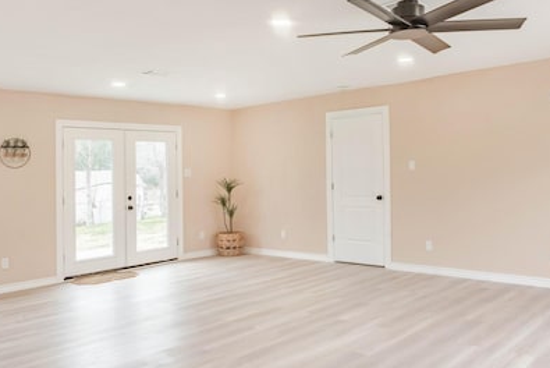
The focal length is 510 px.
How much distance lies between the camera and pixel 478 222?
608 cm

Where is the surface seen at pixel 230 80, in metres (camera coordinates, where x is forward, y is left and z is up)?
(6.09, 0.54, 1.27)

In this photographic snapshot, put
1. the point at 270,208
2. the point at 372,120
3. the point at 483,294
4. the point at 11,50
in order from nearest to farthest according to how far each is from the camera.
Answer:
the point at 11,50, the point at 483,294, the point at 372,120, the point at 270,208

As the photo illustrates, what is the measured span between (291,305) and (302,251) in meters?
2.78

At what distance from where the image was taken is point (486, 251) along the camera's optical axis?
238 inches

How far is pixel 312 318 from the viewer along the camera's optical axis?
4.71 meters

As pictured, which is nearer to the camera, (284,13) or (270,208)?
(284,13)

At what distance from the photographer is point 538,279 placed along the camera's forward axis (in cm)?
568

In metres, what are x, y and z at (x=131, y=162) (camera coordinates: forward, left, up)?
(7.42, 2.11, 0.32)

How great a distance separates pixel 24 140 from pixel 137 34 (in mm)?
3139

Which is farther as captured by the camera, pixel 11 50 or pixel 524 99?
pixel 524 99

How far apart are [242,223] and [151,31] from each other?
508 cm

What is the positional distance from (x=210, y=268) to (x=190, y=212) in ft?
4.17

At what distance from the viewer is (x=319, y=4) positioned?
11.3ft

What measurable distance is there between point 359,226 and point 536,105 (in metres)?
2.79

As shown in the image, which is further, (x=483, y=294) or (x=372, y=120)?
(x=372, y=120)

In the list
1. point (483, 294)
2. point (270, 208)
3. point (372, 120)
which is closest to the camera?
point (483, 294)

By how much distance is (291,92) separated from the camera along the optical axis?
24.0ft

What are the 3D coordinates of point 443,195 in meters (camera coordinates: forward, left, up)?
(6.37, -2.11, -0.14)

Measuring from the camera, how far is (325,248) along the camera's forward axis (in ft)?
25.1

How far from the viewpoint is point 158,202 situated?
308 inches

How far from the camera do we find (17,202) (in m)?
6.31

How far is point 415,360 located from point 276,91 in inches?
173
